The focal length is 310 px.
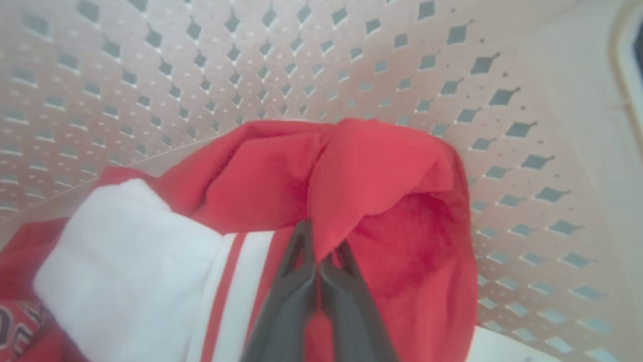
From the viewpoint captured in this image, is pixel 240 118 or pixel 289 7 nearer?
pixel 289 7

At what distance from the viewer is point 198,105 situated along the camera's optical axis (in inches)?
4.91

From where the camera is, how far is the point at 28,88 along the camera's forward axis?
8.4 cm

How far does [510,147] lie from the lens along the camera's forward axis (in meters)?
0.102

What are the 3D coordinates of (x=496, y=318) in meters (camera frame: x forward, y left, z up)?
(0.132, -0.074, -0.059)

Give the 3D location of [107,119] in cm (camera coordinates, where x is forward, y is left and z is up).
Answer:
(11.0, 7.7, 2.2)

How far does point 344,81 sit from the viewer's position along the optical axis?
125mm

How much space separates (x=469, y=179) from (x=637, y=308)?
0.204 feet

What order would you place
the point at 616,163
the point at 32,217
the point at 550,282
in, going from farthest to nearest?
the point at 32,217 > the point at 550,282 > the point at 616,163

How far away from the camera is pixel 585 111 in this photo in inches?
3.28

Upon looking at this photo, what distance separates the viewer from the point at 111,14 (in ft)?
0.253

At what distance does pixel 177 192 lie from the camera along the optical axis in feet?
0.410

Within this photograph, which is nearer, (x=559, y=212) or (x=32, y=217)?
(x=559, y=212)

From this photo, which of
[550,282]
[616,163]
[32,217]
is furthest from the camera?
[32,217]

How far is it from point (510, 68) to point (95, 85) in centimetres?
12.5

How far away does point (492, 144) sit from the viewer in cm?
10.5

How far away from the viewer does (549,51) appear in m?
0.082

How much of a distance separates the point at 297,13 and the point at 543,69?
7.2 centimetres

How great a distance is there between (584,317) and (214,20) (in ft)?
0.504

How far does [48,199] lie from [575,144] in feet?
0.656

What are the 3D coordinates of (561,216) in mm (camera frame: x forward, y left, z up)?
(99, -77, -11)

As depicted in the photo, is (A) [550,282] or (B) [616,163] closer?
(B) [616,163]

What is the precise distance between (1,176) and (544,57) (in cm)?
17.9
